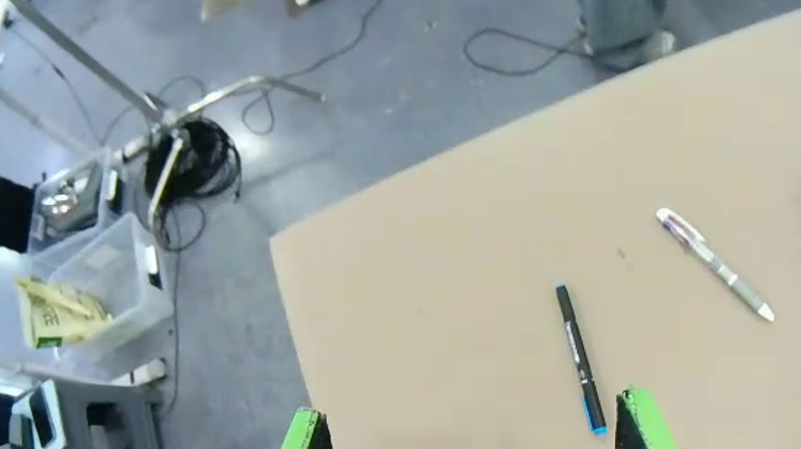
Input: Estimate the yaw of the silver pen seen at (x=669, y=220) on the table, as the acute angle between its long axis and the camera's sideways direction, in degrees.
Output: 50
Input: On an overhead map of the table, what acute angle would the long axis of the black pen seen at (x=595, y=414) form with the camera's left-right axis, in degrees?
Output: 79
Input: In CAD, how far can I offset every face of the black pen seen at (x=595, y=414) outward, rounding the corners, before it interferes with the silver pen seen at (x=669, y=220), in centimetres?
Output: 10.5
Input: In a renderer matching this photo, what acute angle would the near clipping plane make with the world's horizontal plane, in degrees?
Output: 28
